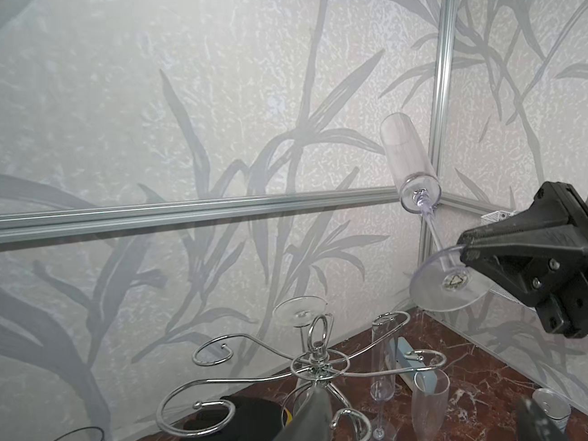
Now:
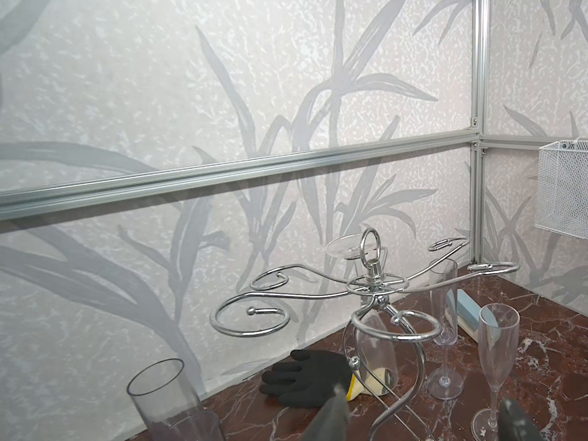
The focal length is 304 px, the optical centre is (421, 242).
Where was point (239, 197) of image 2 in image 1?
[183, 236]
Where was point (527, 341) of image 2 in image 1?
[459, 392]
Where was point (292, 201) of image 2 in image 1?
[240, 242]
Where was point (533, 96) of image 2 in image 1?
[481, 166]
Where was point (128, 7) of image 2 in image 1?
[87, 46]
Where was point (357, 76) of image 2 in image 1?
[321, 129]
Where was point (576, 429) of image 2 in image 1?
out of view
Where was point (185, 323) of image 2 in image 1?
[100, 367]
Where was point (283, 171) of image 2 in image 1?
[234, 215]
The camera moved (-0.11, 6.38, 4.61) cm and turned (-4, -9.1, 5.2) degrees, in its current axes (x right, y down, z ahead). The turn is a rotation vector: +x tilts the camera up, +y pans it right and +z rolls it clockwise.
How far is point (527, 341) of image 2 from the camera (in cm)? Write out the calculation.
Match in image 1: (459, 392)
Lens distortion: small, but non-square pixels can throw off triangulation
Depth by eye ≈ 67.1 cm
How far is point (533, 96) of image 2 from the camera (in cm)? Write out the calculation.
Match in image 1: (481, 166)
Lens distortion: small, but non-square pixels can throw off triangulation
Depth by eye ≈ 77.1 cm
